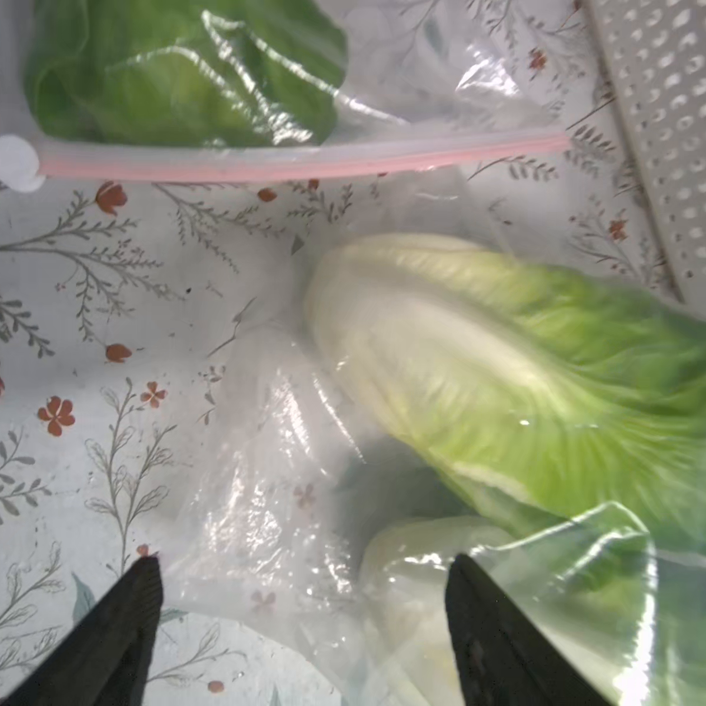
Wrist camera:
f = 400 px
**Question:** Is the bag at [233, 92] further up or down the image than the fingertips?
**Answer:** up

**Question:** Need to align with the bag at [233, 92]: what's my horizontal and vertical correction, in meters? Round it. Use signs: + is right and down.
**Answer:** [-0.02, -0.10]

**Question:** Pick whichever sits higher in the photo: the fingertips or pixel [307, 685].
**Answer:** the fingertips

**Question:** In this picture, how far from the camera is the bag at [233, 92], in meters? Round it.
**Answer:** 0.14

